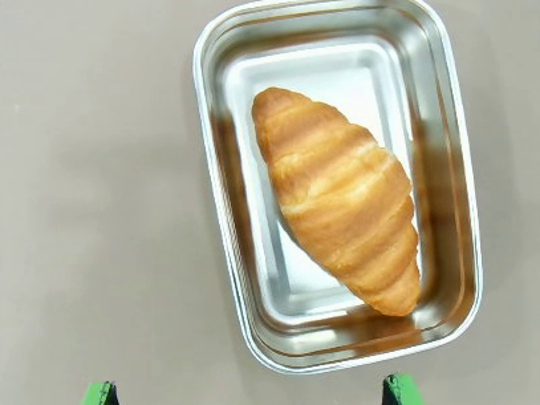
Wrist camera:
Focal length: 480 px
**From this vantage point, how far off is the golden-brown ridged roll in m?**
around 0.249 m

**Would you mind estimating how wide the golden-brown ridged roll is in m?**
around 0.069 m

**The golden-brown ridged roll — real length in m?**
around 0.134 m

